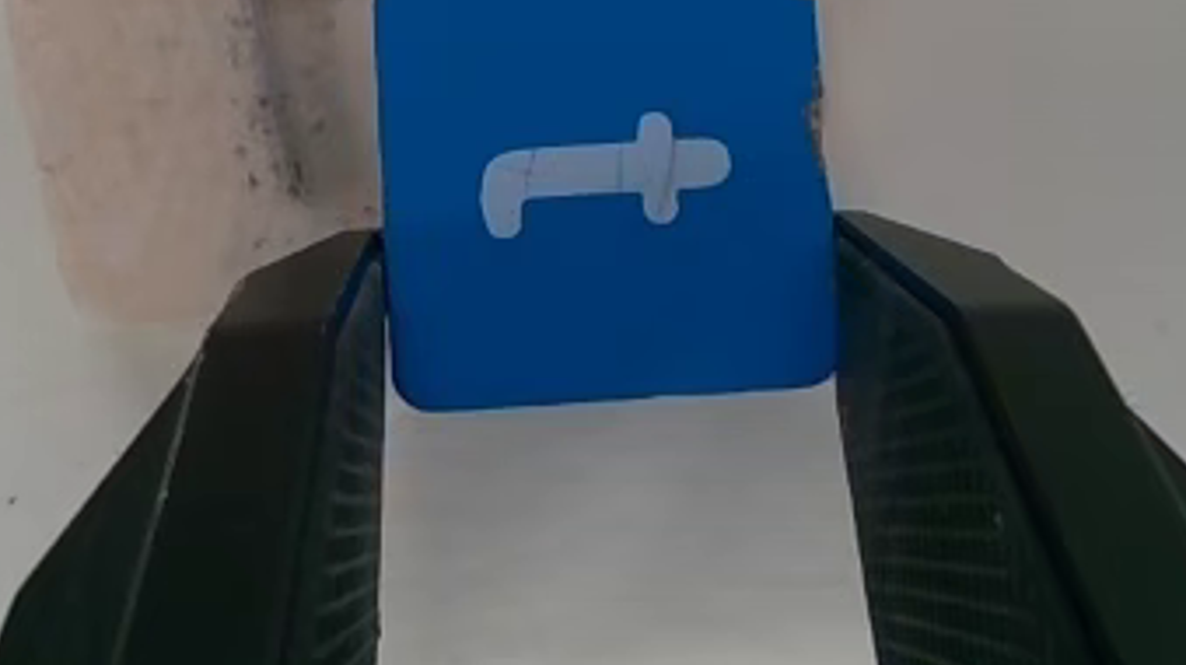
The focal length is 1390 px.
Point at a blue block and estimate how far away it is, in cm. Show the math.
Position in the image: (603, 162)
Endpoints: (387, 191), (820, 166)
Apparent span = √((820 − 387)² + (191 − 166)²) = 434 px
Physical span ≈ 3.0 cm
Distance = focal length × physical span ÷ apparent span = 1390 × 3.0 ÷ 434 = 9.6 cm
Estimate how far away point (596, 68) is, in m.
0.097
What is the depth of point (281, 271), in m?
0.087
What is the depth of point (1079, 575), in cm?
6.2
